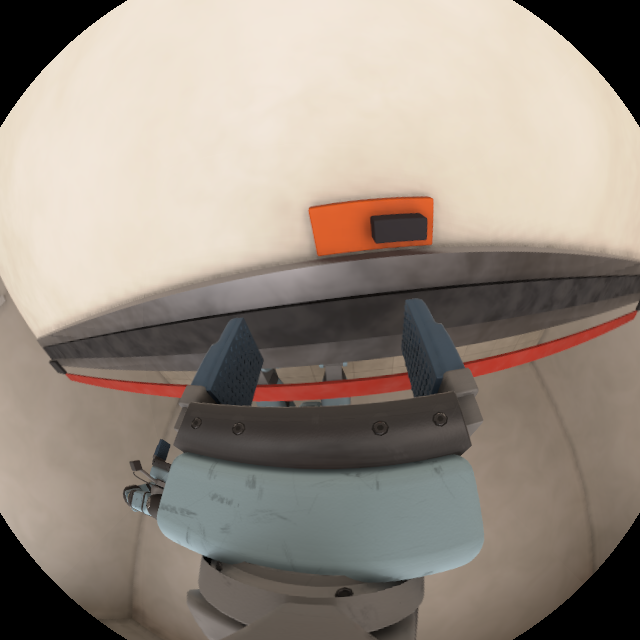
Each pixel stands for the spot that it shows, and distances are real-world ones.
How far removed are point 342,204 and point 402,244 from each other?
0.07m

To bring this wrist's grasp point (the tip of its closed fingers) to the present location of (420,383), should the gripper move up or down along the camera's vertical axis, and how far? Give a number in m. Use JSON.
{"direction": "down", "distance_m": 0.021}

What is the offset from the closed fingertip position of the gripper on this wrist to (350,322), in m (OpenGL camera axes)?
(0.031, 0.005, -0.120)

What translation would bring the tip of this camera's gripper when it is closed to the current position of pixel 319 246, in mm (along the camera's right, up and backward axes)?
(-4, 79, -79)

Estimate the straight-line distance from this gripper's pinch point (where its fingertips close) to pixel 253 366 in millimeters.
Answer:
48

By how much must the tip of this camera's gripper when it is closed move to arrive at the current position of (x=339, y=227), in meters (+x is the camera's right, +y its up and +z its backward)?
(0.015, 0.094, -0.066)

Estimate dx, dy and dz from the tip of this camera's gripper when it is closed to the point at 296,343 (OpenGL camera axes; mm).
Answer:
(-33, -21, -144)

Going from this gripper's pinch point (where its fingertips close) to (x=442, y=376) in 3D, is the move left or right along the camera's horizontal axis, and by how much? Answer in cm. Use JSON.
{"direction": "right", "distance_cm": 4.1}

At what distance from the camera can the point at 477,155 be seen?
142 millimetres

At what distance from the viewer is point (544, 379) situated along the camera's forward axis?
4.571 feet

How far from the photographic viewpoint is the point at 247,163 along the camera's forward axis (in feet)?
0.55

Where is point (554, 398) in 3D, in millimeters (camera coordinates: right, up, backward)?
(2245, -752, -1209)

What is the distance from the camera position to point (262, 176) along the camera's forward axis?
0.575 ft

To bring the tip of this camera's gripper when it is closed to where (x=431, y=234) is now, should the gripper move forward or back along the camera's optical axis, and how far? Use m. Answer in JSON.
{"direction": "forward", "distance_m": 0.064}

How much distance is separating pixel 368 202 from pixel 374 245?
0.04 metres

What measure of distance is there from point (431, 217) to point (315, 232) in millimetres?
114

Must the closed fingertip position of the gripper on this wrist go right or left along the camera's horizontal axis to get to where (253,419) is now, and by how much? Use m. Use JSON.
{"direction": "left", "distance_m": 0.025}

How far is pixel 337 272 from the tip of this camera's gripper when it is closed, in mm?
104

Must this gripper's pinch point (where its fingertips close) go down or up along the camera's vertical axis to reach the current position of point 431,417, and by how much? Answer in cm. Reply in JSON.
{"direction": "down", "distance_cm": 2.0}

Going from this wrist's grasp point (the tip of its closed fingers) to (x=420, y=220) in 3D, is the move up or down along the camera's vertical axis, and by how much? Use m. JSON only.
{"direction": "up", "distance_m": 0.094}
